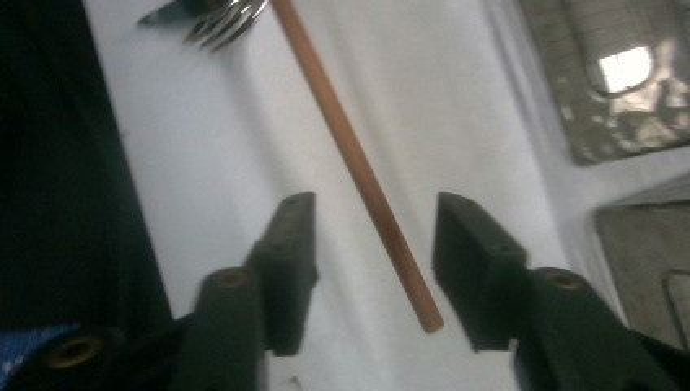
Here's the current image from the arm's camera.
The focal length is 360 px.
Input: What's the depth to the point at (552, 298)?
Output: around 62 millimeters
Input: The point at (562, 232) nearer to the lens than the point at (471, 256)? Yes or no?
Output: no
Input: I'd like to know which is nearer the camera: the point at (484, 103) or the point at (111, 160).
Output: the point at (111, 160)
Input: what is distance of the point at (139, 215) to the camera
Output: around 176 millimeters
